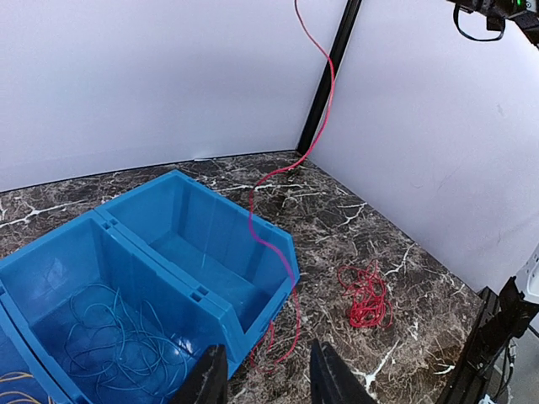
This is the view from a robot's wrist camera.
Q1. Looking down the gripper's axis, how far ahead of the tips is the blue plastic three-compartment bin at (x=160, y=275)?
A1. 0.150 metres.

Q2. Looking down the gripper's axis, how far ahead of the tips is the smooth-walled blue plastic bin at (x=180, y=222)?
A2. 0.337 metres.

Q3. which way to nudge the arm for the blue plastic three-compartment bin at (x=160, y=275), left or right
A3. Left.

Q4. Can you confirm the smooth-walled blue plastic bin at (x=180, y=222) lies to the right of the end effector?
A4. No.

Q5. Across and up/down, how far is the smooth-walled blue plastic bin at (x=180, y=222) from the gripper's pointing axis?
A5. Left 0.136 metres and down 0.125 metres.

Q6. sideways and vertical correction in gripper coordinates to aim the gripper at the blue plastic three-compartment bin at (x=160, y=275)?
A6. Left 0.103 metres and down 0.085 metres.

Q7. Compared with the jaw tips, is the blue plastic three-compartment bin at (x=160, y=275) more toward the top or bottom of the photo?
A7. Top.

